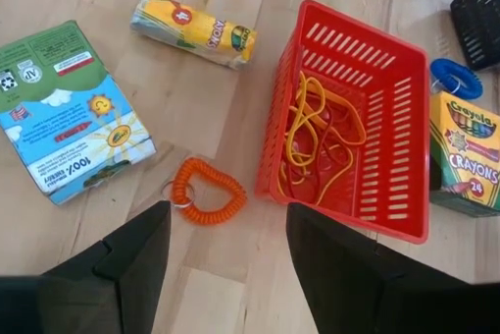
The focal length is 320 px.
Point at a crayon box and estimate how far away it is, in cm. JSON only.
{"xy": [469, 157], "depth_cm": 27.4}
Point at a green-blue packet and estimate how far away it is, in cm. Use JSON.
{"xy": [59, 104], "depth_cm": 19.6}
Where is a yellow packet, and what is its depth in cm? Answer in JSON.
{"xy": [192, 25], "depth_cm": 23.8}
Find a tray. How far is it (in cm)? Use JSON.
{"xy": [345, 118], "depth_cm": 27.8}
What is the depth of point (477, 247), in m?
0.286
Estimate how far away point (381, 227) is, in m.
0.195
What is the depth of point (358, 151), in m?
0.273
